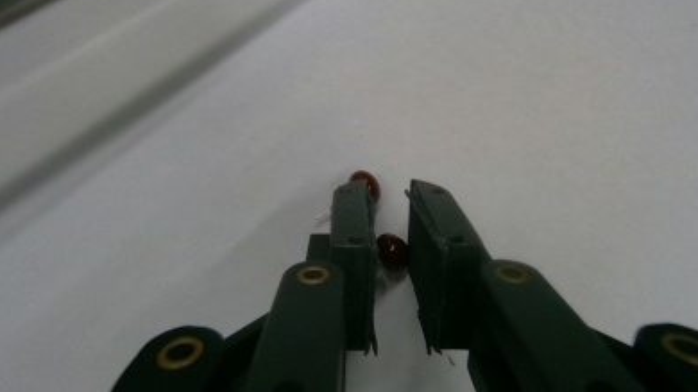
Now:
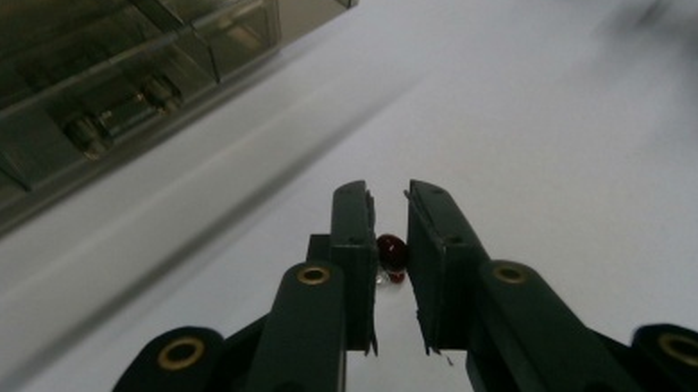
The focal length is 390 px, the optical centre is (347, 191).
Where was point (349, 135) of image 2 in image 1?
[297, 8]
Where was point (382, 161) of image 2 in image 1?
[344, 41]
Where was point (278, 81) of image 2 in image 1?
out of view
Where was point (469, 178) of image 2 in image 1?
[473, 59]
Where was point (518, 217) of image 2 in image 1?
[545, 109]
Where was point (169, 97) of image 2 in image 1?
out of view
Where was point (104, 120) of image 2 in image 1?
out of view
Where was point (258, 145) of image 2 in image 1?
[160, 25]
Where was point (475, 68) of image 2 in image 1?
out of view
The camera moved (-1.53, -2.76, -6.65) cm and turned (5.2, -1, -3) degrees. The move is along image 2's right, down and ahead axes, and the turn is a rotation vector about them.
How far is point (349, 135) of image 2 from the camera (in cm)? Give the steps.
Match in image 1: (297, 8)
Lens distortion: small
Corrected for the turn = (297, 8) rotated by (-5.2, 1, 3) degrees = (314, 48)
Parallax in y = 48 - 135 = -87 px
Pixels from centre = 48 - 191 = -143 px
Depth = (focal length * move down - pixels from centre * move ahead) / parallax = (390 * (-2.76) - (-143) * (-6.65)) / (-87) = (-1076.4 - 950.95) / (-87) = -2027.35 / (-87) = 23.3 cm
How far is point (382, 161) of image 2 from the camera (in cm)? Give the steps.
Match in image 1: (344, 41)
Lens distortion: small
Corrected for the turn = (344, 41) rotated by (-5.2, 1, 3) degrees = (358, 81)
Parallax in y = 81 - 161 = -80 px
Pixels from centre = 81 - 191 = -110 px
Depth = (focal length * move down - pixels from centre * move ahead) / parallax = (390 * (-2.76) - (-110) * (-6.65)) / (-80) = (-1076.4 - 731.5) / (-80) = -1807.9 / (-80) = 22.6 cm
